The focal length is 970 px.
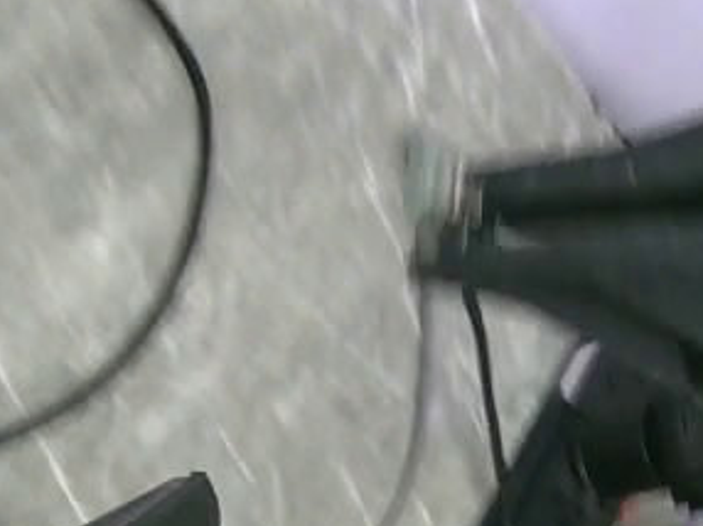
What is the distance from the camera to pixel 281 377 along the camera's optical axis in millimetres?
494

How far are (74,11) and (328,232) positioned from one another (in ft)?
0.519

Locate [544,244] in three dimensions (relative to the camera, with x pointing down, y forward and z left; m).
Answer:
(-0.004, 0.187, -0.038)

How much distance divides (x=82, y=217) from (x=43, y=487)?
122mm

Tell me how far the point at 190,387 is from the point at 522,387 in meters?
0.221

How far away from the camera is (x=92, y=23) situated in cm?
49.5

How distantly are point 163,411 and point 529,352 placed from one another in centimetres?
25.0

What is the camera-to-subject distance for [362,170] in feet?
1.861

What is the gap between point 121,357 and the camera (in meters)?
0.449

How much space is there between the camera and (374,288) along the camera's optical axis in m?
0.545

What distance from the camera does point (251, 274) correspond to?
502 millimetres

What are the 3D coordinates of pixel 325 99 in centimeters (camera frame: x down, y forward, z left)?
(-9.0, 56.7, 1.2)

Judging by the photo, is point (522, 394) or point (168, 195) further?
point (522, 394)

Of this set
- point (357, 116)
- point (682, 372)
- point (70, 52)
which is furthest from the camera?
point (357, 116)

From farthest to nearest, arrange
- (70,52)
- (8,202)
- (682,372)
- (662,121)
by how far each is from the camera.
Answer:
1. (662,121)
2. (70,52)
3. (8,202)
4. (682,372)

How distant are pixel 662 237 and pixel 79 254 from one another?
0.327 meters

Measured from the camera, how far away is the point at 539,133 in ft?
2.214

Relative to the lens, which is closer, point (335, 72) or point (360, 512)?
point (360, 512)

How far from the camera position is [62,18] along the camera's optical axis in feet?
1.597

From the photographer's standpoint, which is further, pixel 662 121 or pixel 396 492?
pixel 662 121

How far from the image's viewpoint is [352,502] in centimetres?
49.4

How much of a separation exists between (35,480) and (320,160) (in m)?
0.231

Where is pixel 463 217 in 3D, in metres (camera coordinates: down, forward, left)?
(-0.009, 0.197, -0.023)
